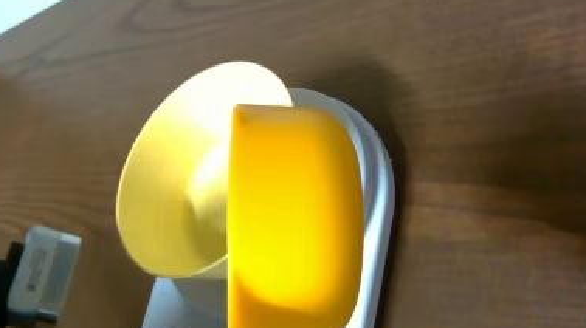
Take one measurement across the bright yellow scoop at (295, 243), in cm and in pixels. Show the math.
True span ≈ 2.8 cm
Edges: (228, 243), (361, 243)
Apparent span = 361 − 228 = 133 px
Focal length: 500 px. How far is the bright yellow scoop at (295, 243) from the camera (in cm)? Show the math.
Depth = focal length × true span ÷ apparent span = 500 × 2.8 ÷ 133 = 10.5 cm
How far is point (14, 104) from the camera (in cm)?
68.0
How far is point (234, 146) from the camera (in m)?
0.106
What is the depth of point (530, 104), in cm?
24.5
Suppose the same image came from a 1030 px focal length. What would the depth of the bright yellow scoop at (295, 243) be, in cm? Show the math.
Depth = focal length × true span ÷ apparent span = 1030 × 2.8 ÷ 133 = 21.7 cm
